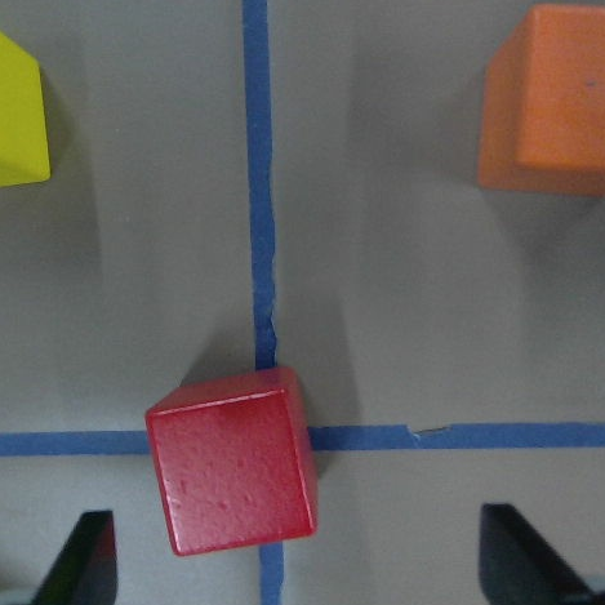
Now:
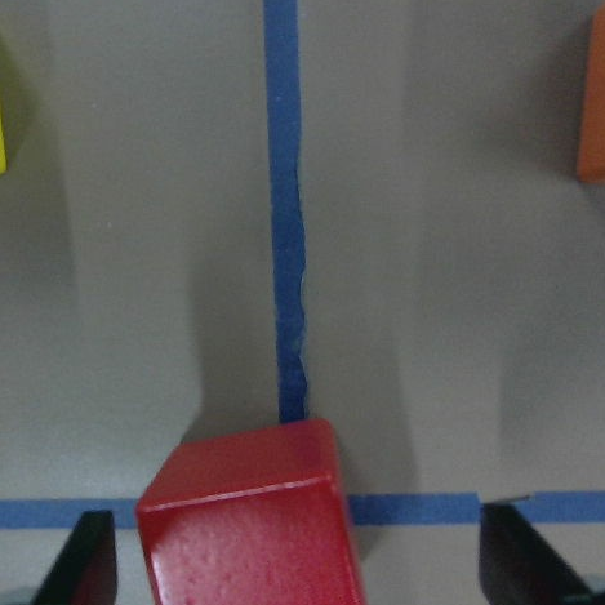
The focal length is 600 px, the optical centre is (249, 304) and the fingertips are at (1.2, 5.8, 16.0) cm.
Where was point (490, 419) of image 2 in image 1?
[415, 368]
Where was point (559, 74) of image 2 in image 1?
[463, 107]
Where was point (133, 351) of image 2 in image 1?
[144, 315]
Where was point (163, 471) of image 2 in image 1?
[165, 398]
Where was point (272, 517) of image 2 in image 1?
[242, 418]
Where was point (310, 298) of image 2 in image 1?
[278, 274]
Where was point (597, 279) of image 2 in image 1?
[494, 261]
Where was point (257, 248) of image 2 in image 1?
[239, 236]
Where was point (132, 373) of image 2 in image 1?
[143, 332]
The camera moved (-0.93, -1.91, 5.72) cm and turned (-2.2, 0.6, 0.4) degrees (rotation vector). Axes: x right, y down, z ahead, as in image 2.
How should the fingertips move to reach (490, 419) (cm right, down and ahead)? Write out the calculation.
Same point in image 1: (415, 368)
Lens distortion: small
With the camera's turn undone = (415, 368) rotated by (2.2, -0.6, -0.4) degrees = (408, 344)
Shift in x = 408 - 490 = -82 px
Pixels from centre = 408 - 249 = 159 px
Depth = (focal length * move right - pixels from centre * move ahead) / shift = (600 * (-0.93) - 159 * 5.72) / (-82) = (-558 - 909.48) / (-82) = -1467.48 / (-82) = 17.9 cm
Right of the camera = (x - centre x) * depth / focal length = (490 - 249) * 17.9 / 600 = 7.2 cm
Down from the camera = (y - centre y) * depth / focal length = (419 - 304) * 17.9 / 600 = 3.4 cm
From the fingertips = (right, down, depth) - fingertips = (7.2, 3.4, 17.9) - (1.2, 5.8, 16.0) = (6.0, -2.4, 1.9) cm
If I closed now, would that point be between the fingertips? no
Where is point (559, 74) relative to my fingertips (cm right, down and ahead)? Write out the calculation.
Same point in image 1: (463, 107)
Lens distortion: small
With the camera's turn undone = (463, 107) rotated by (2.2, -0.6, -0.4) degrees = (457, 80)
Shift in x = 457 - 559 = -102 px
Pixels from centre = 457 - 249 = 208 px
Depth = (focal length * move right - pixels from centre * move ahead) / shift = (600 * (-0.93) - 208 * 5.72) / (-102) = (-558 - 1189.76) / (-102) = -1747.76 / (-102) = 17.1 cm
Right of the camera = (x - centre x) * depth / focal length = (559 - 249) * 17.1 / 600 = 8.8 cm
Down from the camera = (y - centre y) * depth / focal length = (74 - 304) * 17.1 / 600 = -6.6 cm
From the fingertips = (right, down, depth) - fingertips = (8.8, -6.6, 17.1) - (1.2, 5.8, 16.0) = (7.6, -12.4, 1.1) cm
If I closed now, would that point be between the fingertips? no
